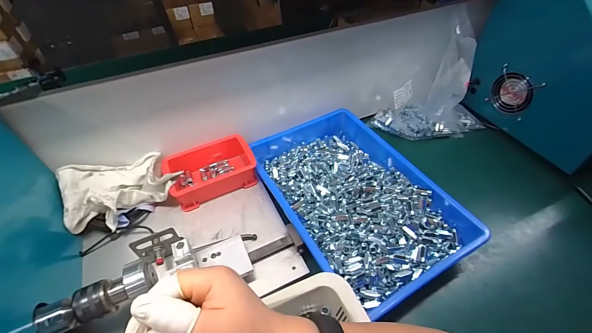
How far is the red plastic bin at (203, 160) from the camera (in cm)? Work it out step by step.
Edge pixels: (169, 191), (255, 157)
True span ≈ 16.8 cm
Apparent span = √((255 - 169)² + (191 - 157)²) = 92 px
Focal length ≈ 290 px
Distance = focal length · true span / apparent span = 290 · 16.8 / 92 = 53.0 cm
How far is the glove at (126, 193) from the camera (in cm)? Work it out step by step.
Edge pixels: (60, 191), (182, 172)
True span ≈ 20.6 cm
Apparent span = √((182 - 60)² + (191 - 172)²) = 123 px
Distance = focal length · true span / apparent span = 290 · 20.6 / 123 = 48.6 cm
